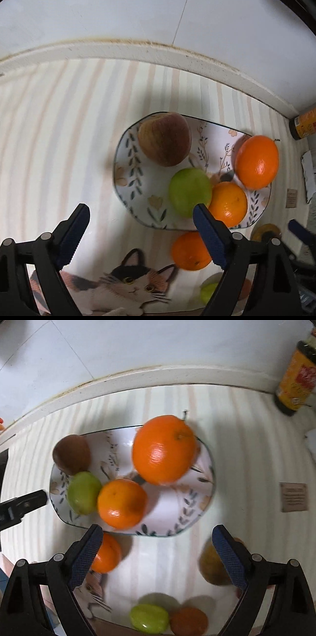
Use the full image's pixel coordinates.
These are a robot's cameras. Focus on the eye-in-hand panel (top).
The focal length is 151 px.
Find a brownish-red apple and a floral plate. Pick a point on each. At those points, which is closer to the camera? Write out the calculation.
Brownish-red apple: pixel (164, 139), depth ≈ 15.4 cm
Floral plate: pixel (132, 164), depth ≈ 20.0 cm
Compare the depths: 15.4 < 20.0
Closer to the camera: brownish-red apple
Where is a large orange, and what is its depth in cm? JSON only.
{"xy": [257, 161], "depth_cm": 15.8}
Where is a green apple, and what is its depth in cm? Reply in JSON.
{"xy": [189, 191], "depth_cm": 15.7}
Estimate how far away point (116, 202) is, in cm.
20.4
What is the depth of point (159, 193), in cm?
20.2
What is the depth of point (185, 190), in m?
0.158
